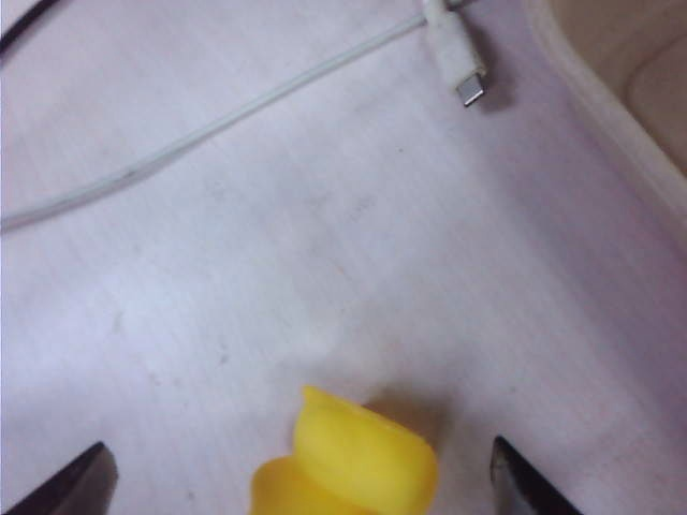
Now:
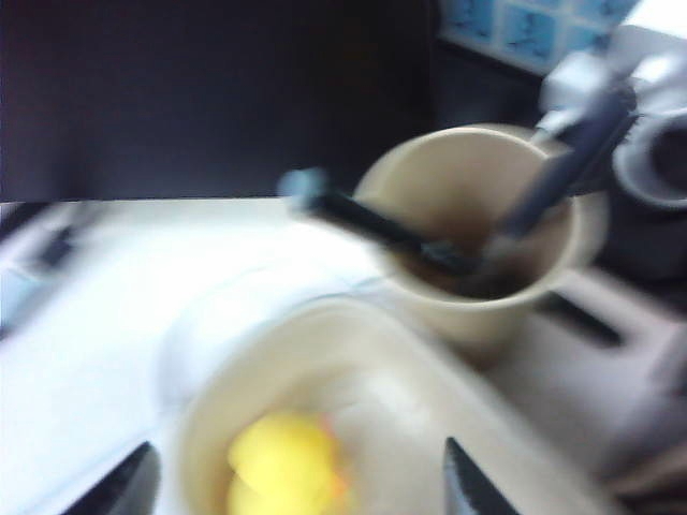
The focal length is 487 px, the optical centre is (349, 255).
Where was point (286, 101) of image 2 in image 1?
out of view
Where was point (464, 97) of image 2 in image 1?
out of view
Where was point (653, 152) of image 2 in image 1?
out of view
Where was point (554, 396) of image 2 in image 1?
out of view
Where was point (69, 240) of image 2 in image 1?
out of view
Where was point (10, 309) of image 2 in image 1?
out of view
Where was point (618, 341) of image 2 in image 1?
out of view
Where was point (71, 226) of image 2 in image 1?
out of view
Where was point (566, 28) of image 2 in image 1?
out of view
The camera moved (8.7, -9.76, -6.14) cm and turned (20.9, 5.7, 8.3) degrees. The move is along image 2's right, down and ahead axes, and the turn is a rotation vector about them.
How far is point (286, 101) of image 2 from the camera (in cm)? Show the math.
In image 1: out of view, so can't triangulate
Depth ≈ 18.6 cm
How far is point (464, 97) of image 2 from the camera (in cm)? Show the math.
In image 1: out of view, so can't triangulate
Depth ≈ 30.8 cm
